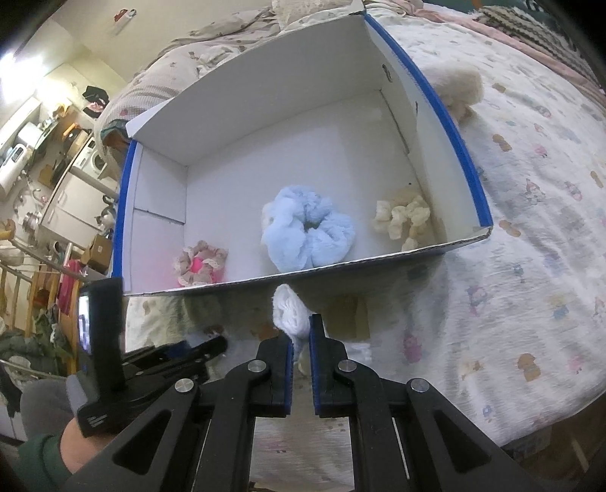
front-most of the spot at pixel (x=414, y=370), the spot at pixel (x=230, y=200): the spot at pixel (x=414, y=370)
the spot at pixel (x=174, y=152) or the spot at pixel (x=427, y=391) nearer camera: the spot at pixel (x=427, y=391)
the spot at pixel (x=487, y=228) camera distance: 8.7 cm
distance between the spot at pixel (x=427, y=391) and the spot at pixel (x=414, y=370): 12.4 cm
